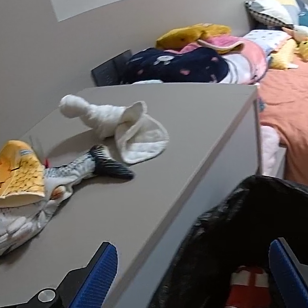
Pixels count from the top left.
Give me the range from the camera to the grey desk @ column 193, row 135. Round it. 0.32 m
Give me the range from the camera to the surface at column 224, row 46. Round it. 0.79 m
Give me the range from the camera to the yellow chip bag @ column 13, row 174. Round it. 0.27 m
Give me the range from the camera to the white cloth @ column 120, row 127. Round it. 0.34 m
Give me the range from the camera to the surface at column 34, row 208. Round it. 0.26 m
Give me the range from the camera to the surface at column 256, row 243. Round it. 0.34 m
